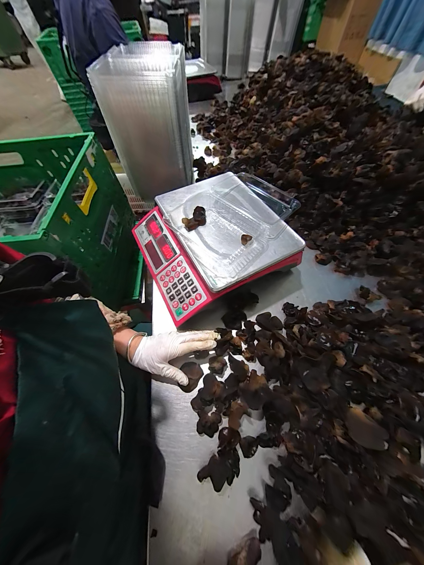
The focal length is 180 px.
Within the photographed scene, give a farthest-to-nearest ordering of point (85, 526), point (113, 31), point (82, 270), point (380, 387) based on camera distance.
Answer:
point (113, 31) > point (82, 270) > point (380, 387) > point (85, 526)

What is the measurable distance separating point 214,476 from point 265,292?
1.086 ft

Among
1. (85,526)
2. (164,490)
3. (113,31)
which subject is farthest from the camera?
(113,31)

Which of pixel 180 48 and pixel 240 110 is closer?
pixel 180 48

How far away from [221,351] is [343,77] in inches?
40.60

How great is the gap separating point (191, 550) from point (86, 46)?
57.21 inches

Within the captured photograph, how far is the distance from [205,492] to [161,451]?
0.086 meters

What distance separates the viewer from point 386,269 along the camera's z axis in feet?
1.457

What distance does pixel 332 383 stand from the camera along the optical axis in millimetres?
327

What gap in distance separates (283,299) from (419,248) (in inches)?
14.37

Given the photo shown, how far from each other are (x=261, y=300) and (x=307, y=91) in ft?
2.314

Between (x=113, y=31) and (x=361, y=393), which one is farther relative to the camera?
(x=113, y=31)

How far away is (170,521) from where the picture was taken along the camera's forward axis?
0.258m

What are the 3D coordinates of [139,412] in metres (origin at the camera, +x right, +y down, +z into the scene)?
(-0.114, 0.206, 0.290)

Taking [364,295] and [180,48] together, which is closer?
[364,295]

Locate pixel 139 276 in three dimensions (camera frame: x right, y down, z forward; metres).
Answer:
(-0.278, -0.021, 0.704)

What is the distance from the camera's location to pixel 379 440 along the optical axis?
0.264m

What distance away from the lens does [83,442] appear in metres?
0.169

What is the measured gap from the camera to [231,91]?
117.3 cm

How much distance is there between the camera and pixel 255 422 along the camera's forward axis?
0.313 m

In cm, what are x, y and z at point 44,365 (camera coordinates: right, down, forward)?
(-15.7, 7.8, 17.2)

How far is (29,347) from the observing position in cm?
17.0

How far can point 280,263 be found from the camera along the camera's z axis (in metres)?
0.372
